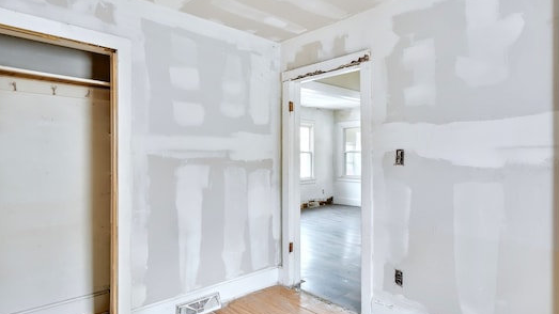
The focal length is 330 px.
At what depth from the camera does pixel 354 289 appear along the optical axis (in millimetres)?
3191

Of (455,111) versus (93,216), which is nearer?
(455,111)

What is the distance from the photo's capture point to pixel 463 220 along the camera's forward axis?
2.15 m

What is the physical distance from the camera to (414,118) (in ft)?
7.76

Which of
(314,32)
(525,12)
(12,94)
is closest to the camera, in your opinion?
(525,12)

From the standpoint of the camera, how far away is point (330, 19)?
2776 mm

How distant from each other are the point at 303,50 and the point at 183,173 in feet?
5.21

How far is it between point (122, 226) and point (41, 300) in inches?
33.5

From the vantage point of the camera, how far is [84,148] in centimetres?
263

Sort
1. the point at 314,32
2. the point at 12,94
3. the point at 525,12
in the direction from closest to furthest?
1. the point at 525,12
2. the point at 12,94
3. the point at 314,32

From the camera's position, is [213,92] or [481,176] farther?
[213,92]

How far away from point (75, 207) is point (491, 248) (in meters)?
2.94

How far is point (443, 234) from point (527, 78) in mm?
1058

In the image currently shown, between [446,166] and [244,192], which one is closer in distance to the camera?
[446,166]

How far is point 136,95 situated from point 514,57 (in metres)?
2.45

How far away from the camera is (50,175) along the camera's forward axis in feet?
8.15

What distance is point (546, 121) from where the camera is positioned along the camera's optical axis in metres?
1.83

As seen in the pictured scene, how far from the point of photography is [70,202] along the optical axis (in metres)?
2.57

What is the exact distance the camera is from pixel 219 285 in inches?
115

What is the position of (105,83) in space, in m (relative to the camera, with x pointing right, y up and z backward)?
(-1.34, 0.56, -2.54)

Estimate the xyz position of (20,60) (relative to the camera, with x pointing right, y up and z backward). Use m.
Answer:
(-1.84, 0.69, -2.33)

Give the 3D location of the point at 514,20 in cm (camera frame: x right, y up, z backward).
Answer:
(134, 78, -193)

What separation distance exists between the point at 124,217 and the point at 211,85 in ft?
4.12
